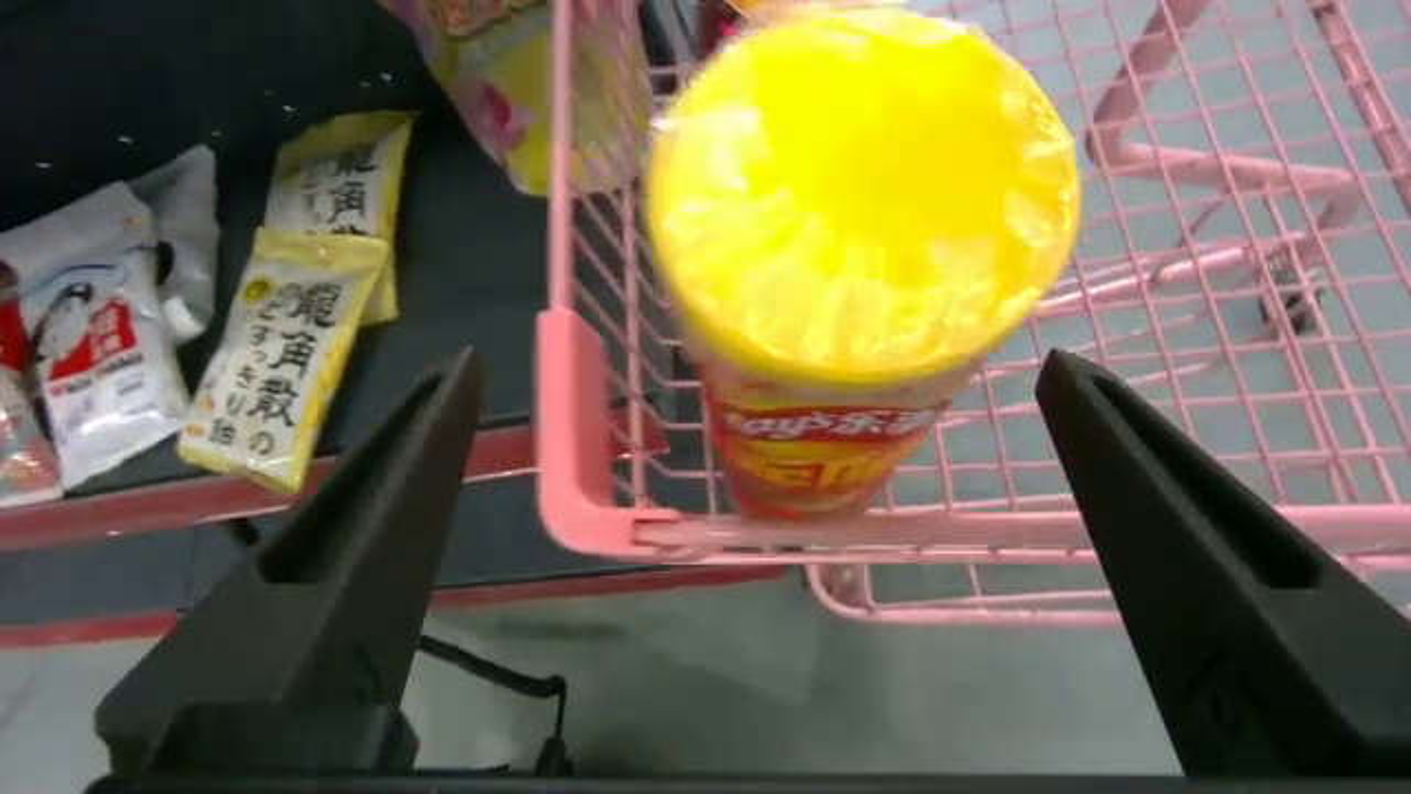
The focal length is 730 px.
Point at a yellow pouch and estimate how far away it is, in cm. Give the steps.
Location: (272, 378)
Edge pixels: (236, 473), (327, 234)
Apparent size = √((327 − 236)² + (473 − 234)²) = 256 px
Physical size ≈ 18.5 cm
Distance = focal length × physical size / apparent size = 730 × 18.5 / 256 = 52.8 cm
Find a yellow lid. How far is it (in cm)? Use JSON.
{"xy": [865, 166], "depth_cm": 11.0}
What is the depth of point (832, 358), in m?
0.11
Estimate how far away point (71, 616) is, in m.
1.08
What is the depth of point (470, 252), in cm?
52.4
